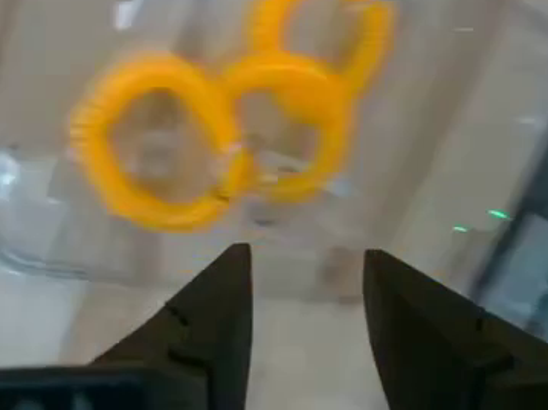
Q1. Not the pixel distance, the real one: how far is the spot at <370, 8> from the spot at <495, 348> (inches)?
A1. Around 5.4 inches.

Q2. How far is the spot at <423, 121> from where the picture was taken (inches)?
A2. Estimated at 8.3 inches.

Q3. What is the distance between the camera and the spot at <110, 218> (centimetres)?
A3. The depth is 16.7 centimetres.

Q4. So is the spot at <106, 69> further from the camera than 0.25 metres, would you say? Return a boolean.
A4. False

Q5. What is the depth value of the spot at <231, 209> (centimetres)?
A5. 18.6 centimetres or so.

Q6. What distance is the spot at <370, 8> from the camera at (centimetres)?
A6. 17.1 centimetres or so.

